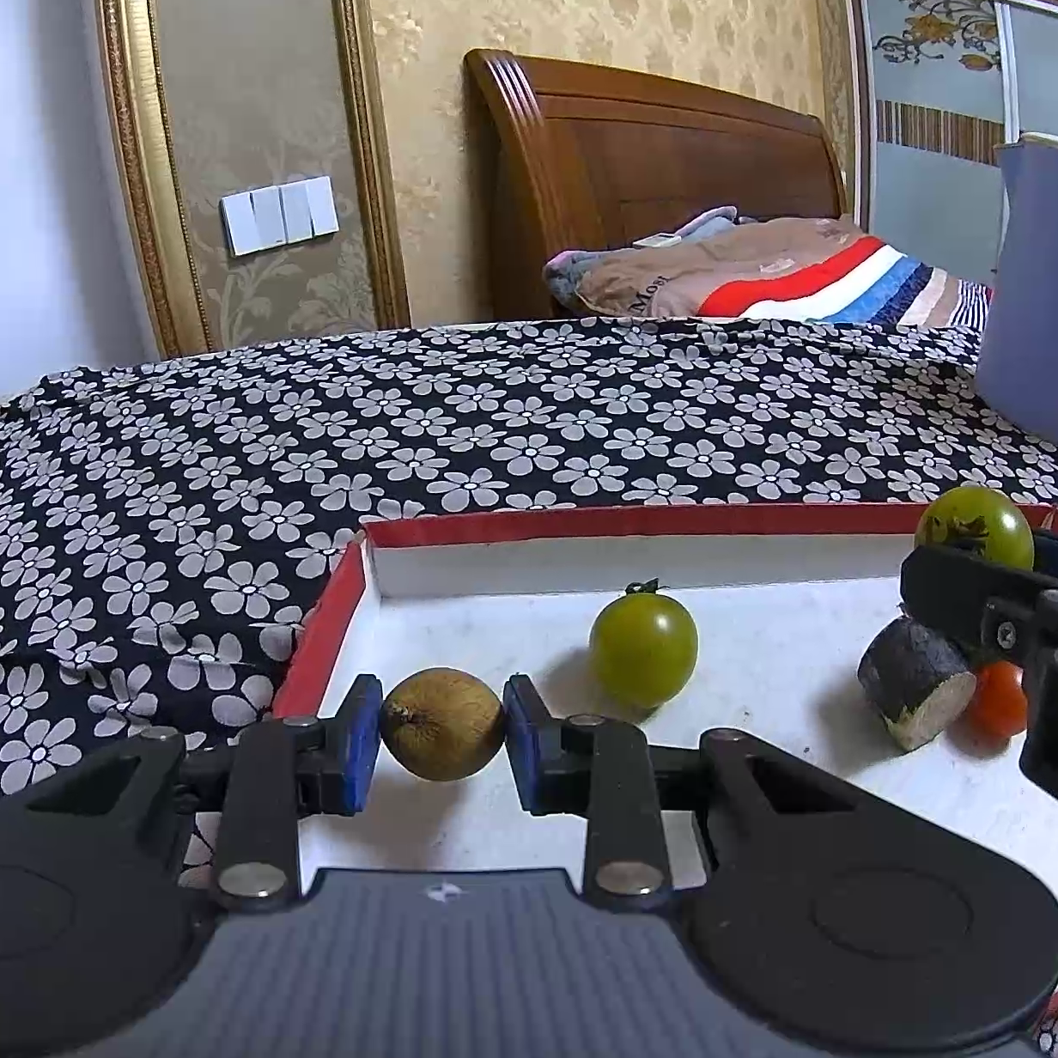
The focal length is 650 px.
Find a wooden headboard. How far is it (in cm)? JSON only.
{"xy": [608, 156], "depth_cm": 110.5}
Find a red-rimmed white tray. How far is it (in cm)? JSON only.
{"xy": [789, 590], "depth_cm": 22.4}
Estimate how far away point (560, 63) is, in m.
1.011
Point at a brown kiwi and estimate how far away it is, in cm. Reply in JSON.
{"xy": [440, 722], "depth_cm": 13.8}
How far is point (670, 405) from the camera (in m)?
0.375
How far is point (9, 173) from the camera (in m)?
0.619
